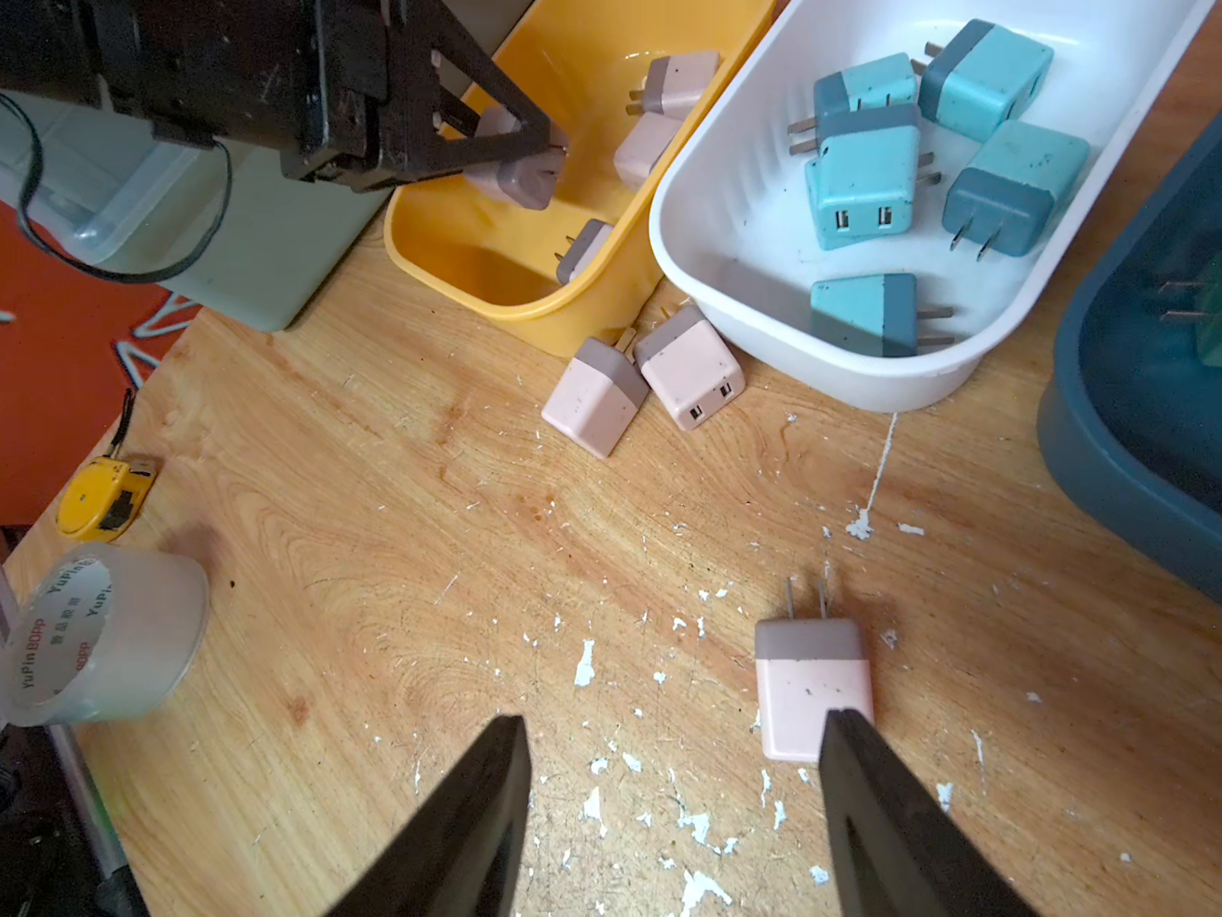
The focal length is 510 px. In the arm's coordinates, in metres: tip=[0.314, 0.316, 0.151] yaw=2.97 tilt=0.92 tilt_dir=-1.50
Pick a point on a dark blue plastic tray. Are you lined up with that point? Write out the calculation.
Dark blue plastic tray: at (1146, 510)
Spot straight below the gripper: (765, 715)
Gap right in the image: about 0.123 m
Gap up in the image: about 0.056 m
Image right, in the arm's axes = (cos(yaw), sin(yaw)) = (cos(2.97), sin(2.97)) = (-0.985, 0.171)
Image up, in the arm's axes = (-sin(yaw), cos(yaw)) = (-0.171, -0.985)
Move = gap right * image right + gap up * image up = 0.123 * (-0.985, 0.171) + 0.056 * (-0.171, -0.985) = (-0.131, -0.034) m
New position = tip + move = (0.314, 0.316) + (-0.131, -0.034) = (0.183, 0.282) m
Length of the move = sqrt((-0.131)^2 + (-0.034)^2) = 0.135 m
Lined up (within 0.02 m)? 0.135 >= 0.02, so no
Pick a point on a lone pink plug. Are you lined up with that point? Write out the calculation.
Lone pink plug: at (809, 682)
Spot straight below the gripper: (765, 715)
Gap right in the image: about 0.017 m
Gap up in the image: about 0.011 m
Image right, in the arm's axes = (cos(yaw), sin(yaw)) = (cos(2.97), sin(2.97)) = (-0.985, 0.171)
Image up, in the arm's axes = (-sin(yaw), cos(yaw)) = (-0.171, -0.985)
Move = gap right * image right + gap up * image up = 0.017 * (-0.985, 0.171) + 0.011 * (-0.171, -0.985) = (-0.019, -0.008) m
New position = tip + move = (0.314, 0.316) + (-0.019, -0.008) = (0.295, 0.308) m
Length of the move = sqrt((-0.019)^2 + (-0.008)^2) = 0.021 m
Lined up (within 0.02 m)? 0.021 >= 0.02, so no
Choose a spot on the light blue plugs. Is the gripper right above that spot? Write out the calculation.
Light blue plugs: at (859, 177)
Spot straight below the gripper: (765, 715)
Gap right in the image: about 0.060 m
Gap up in the image: about 0.199 m
Image right, in the arm's axes = (cos(yaw), sin(yaw)) = (cos(2.97), sin(2.97)) = (-0.985, 0.171)
Image up, in the arm's axes = (-sin(yaw), cos(yaw)) = (-0.171, -0.985)
Move = gap right * image right + gap up * image up = 0.060 * (-0.985, 0.171) + 0.199 * (-0.171, -0.985) = (-0.093, -0.186) m
New position = tip + move = (0.314, 0.316) + (-0.093, -0.186) = (0.221, 0.130) m
Length of the move = sqrt((-0.093)^2 + (-0.186)^2) = 0.208 m
Lined up (within 0.02 m)? 0.208 >= 0.02, so no
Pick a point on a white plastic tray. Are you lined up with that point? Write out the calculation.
White plastic tray: at (748, 261)
Spot straight below the gripper: (765, 715)
Gap right in the image: about 0.003 m
Gap up in the image: about 0.215 m
Image right, in the arm's axes = (cos(yaw), sin(yaw)) = (cos(2.97), sin(2.97)) = (-0.985, 0.171)
Image up, in the arm's axes = (-sin(yaw), cos(yaw)) = (-0.171, -0.985)
Move = gap right * image right + gap up * image up = 0.003 * (-0.985, 0.171) + 0.215 * (-0.171, -0.985) = (-0.040, -0.211) m
New position = tip + move = (0.314, 0.316) + (-0.040, -0.211) = (0.274, 0.105) m
Length of the move = sqrt((-0.040)^2 + (-0.211)^2) = 0.215 m
Lined up (within 0.02 m)? 0.215 >= 0.02, so no
